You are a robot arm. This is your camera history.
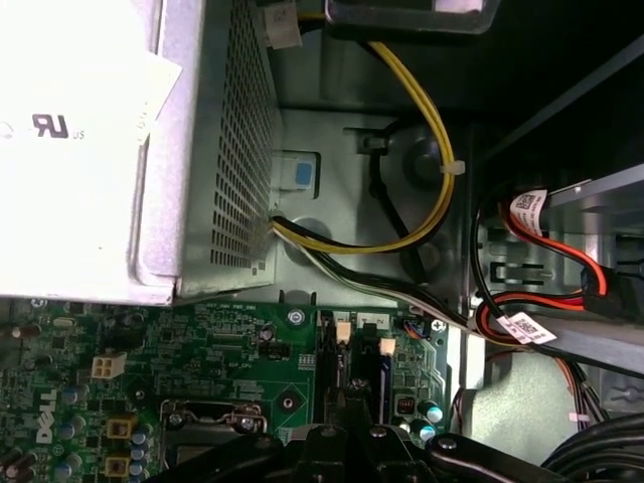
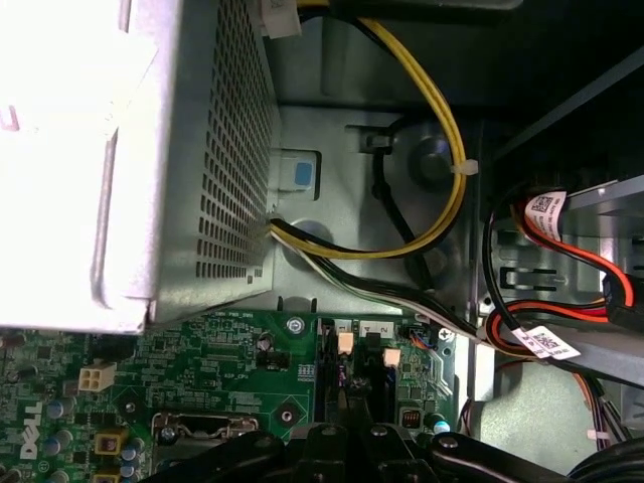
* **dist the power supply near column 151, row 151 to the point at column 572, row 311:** 0.15 metres
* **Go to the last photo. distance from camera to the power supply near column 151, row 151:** 0.06 metres
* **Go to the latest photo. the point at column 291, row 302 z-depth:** 0.20 metres
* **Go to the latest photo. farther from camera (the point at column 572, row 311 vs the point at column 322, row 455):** The point at column 572, row 311
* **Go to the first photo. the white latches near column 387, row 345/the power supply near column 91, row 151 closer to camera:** The power supply
